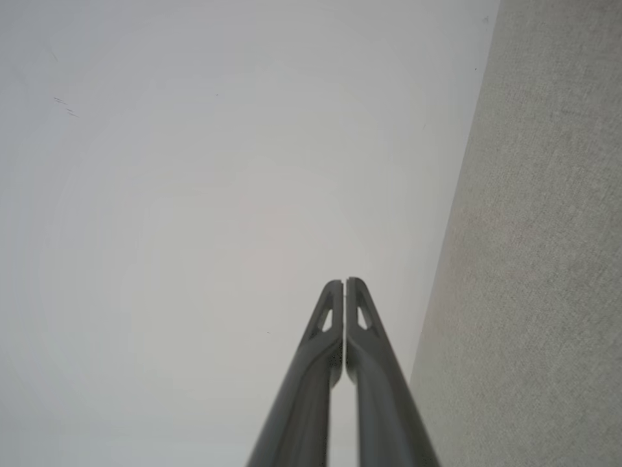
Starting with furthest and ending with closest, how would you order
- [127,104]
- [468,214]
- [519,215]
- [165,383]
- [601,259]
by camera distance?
[165,383]
[127,104]
[468,214]
[519,215]
[601,259]

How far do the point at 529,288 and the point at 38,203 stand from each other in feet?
2.522

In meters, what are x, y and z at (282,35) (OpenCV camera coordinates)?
(-0.044, -0.304, 0.493)

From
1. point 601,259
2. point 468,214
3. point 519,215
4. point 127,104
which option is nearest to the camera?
point 601,259

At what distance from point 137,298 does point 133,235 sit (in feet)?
0.486

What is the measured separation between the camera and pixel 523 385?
214 mm

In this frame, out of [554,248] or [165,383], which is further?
[165,383]

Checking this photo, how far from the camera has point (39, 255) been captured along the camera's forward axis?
2.169 feet

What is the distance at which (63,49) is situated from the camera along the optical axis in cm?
49.8

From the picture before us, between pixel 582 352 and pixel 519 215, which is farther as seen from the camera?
pixel 519 215

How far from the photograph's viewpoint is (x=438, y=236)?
61.3 centimetres

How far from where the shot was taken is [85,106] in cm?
53.5

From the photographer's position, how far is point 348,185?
585 millimetres

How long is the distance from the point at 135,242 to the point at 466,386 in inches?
24.01

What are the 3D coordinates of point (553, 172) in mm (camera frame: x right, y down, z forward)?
(157, -40, 193)

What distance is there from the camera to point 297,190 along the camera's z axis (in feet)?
1.942

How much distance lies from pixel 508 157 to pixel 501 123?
0.040 metres

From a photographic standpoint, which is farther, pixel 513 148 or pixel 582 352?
pixel 513 148

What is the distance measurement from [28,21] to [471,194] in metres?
0.667

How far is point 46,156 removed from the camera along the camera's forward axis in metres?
0.573

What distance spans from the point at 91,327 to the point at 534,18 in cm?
90.6

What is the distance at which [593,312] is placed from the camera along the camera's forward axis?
0.515 ft

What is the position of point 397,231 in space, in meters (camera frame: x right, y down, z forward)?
(0.171, -0.004, 0.619)
